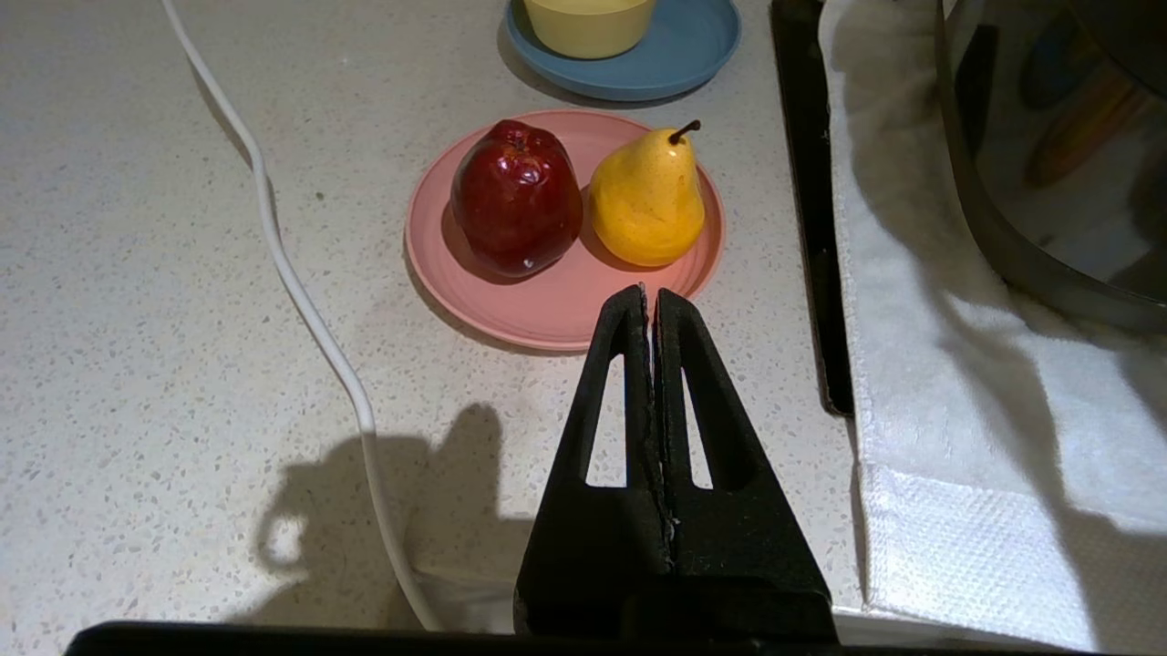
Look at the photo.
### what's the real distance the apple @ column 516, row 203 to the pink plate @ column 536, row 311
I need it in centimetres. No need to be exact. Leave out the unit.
6

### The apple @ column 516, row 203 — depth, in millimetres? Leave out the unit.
309

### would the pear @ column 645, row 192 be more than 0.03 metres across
Yes

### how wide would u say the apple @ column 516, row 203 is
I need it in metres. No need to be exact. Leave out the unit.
0.07

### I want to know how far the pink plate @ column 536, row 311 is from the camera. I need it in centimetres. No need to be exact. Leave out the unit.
34

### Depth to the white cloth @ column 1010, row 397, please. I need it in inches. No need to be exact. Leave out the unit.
13

